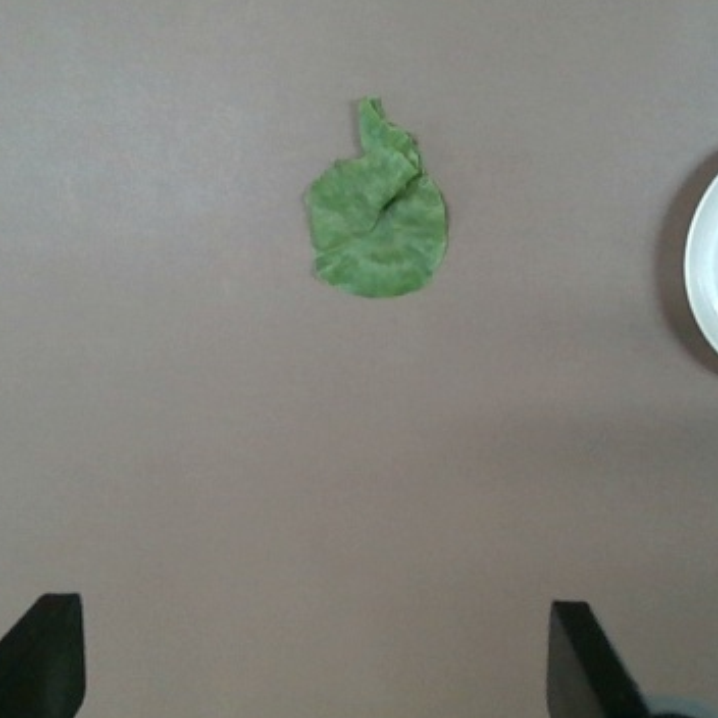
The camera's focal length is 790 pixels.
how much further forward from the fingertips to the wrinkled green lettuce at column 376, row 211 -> 43 centimeters
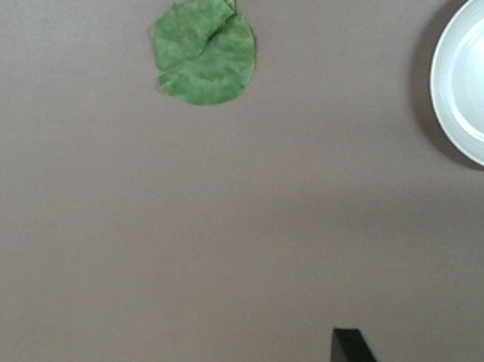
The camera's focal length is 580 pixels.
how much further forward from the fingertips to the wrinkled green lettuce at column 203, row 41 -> 43 centimeters
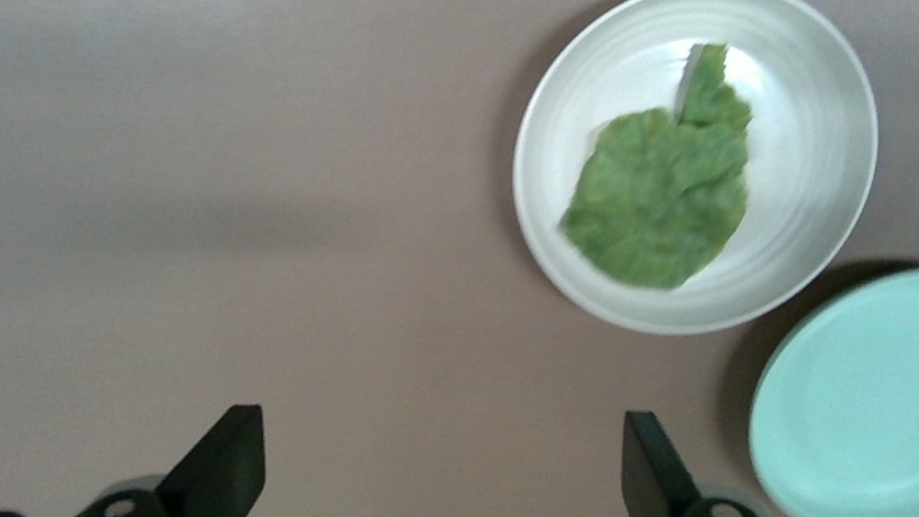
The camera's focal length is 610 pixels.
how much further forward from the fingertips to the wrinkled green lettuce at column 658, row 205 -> 19 centimeters
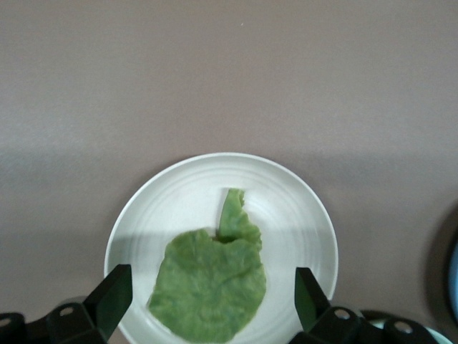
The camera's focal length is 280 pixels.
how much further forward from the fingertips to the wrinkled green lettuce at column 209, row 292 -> 8 centimeters
